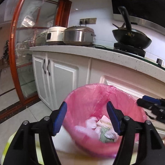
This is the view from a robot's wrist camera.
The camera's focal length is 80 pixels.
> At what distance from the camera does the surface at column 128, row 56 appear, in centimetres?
The camera is 22.0 cm from the surface at column 128, row 56.
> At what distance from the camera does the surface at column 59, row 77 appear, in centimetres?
The camera is 52.6 cm from the surface at column 59, row 77.
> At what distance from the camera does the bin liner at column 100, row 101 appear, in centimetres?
The camera is 31.8 cm from the bin liner at column 100, row 101.
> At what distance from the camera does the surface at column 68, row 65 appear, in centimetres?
The camera is 44.0 cm from the surface at column 68, row 65.
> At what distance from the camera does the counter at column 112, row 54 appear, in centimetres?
The camera is 25.2 cm from the counter at column 112, row 54.
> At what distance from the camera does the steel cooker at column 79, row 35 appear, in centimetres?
The camera is 59.1 cm from the steel cooker at column 79, row 35.
